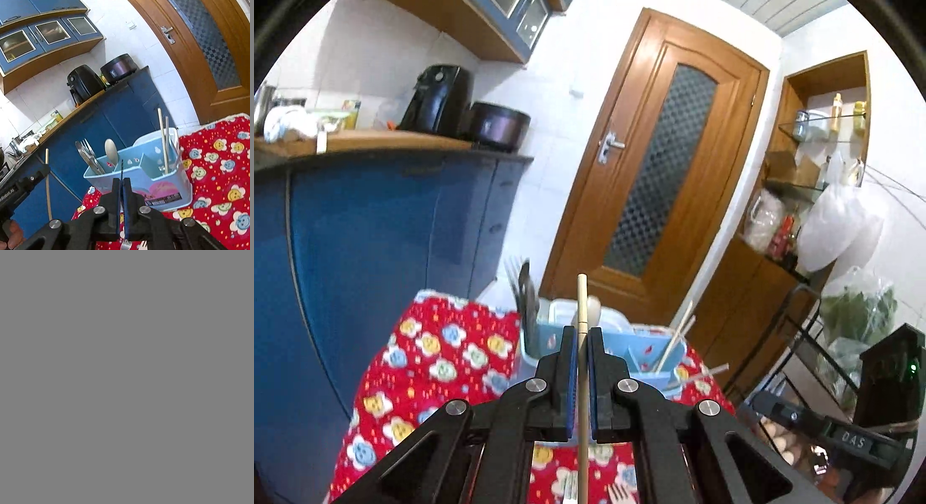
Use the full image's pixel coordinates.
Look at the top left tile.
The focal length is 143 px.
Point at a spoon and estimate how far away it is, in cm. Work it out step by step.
Pixel: (111, 149)
Opposite edges: (107, 138), (115, 166)
Apparent size = sqrt((115 - 107)^2 + (166 - 138)^2) = 29 px
Real size: about 6.1 cm
Depth = focal length * real size / apparent size = 143 * 6.1 / 29 = 30.1 cm
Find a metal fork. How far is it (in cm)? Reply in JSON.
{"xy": [124, 248], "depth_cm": 23.7}
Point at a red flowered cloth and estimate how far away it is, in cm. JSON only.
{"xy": [236, 182], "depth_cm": 20.7}
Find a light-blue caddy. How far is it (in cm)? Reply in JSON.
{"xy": [143, 177], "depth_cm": 22.8}
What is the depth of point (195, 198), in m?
0.25
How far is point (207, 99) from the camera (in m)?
1.11
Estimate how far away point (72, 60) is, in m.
1.28
